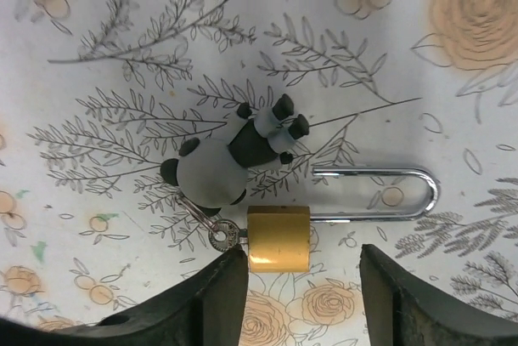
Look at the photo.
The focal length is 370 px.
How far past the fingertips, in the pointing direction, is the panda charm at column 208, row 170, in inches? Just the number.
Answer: 0.6
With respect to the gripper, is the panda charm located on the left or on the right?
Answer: left
